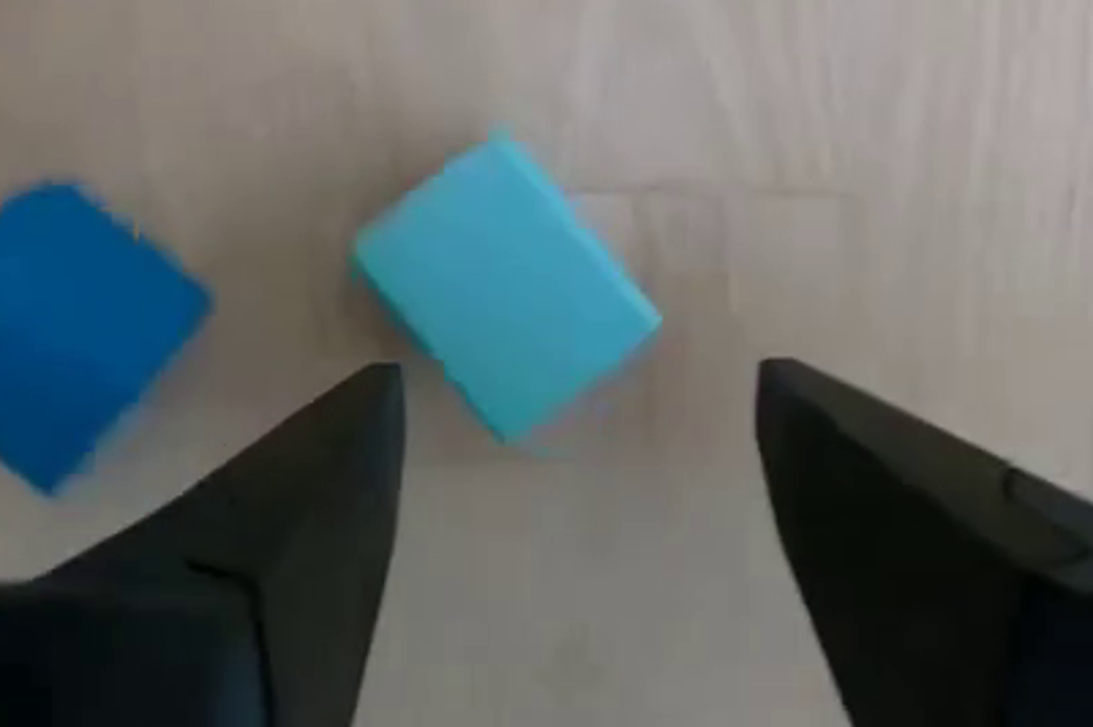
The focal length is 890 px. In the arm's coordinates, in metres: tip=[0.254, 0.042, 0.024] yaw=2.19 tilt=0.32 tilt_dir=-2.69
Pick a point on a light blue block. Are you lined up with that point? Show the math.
Light blue block: pixel (502, 319)
Where the gripper would land: (563, 371)
Offset right in the picture ≈ -0.008 m
Offset up in the picture ≈ 0.007 m
Picture right, in the arm's axes = (cos(yaw), sin(yaw)) = (cos(2.19), sin(2.19)) = (-0.580, 0.814)
Picture up, in the arm's axes = (-sin(yaw), cos(yaw)) = (-0.814, -0.580)
Move = offset right × picture right + offset up × picture up = -0.008 × (-0.580, 0.814) + 0.007 × (-0.814, -0.580) = (-0.001, -0.011) m
Goal = tip + move = (0.254, 0.042) + (-0.001, -0.011) = (0.253, 0.031) m
Length of the move = √((-0.001)² + (-0.011)²) = 0.011 m
Lined up (within 0.02 m)? 0.011 < 0.02, so yes
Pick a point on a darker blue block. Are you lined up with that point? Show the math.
Darker blue block: pixel (42, 328)
Where the gripper would land: (563, 371)
Offset right in the picture ≈ -0.071 m
Offset up in the picture ≈ 0.007 m
Picture right, in the arm's axes = (cos(yaw), sin(yaw)) = (cos(2.19), sin(2.19)) = (-0.580, 0.814)
Picture up, in the arm's axes = (-sin(yaw), cos(yaw)) = (-0.814, -0.580)
Move = offset right × picture right + offset up × picture up = -0.071 × (-0.580, 0.814) + 0.007 × (-0.814, -0.580) = (0.035, -0.062) m
Goal = tip + move = (0.254, 0.042) + (0.035, -0.062) = (0.289, -0.020) m
Length of the move = √(0.035² + (-0.062)²) = 0.071 m
Lined up (within 0.02 m)? 0.071 ≥ 0.02, so no
